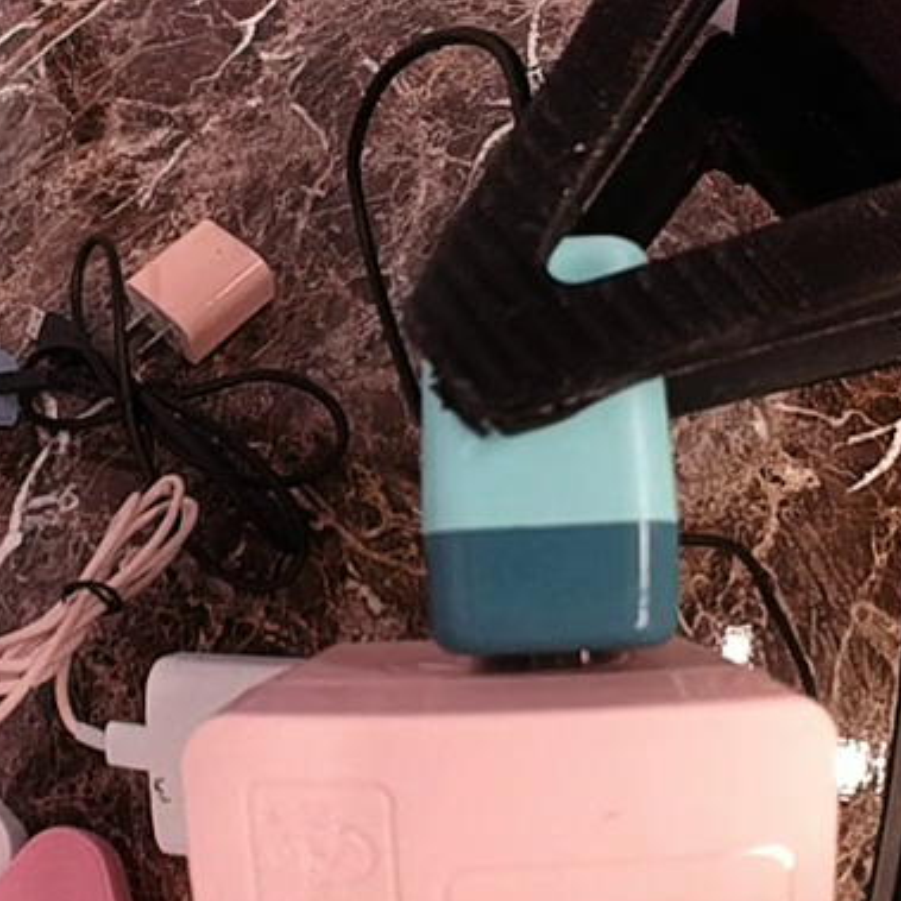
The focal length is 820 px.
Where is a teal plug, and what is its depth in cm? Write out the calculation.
Position in the image: (550, 528)
Opposite edges: (424, 513), (676, 513)
Size in the image = 676 - 424 = 252 px
True size ≈ 2.5 cm
Distance from the camera = focal length · true size / size in the image = 820 · 2.5 / 252 = 8.1 cm
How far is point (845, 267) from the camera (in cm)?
6.9
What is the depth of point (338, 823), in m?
0.06
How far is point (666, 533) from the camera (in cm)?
8.1
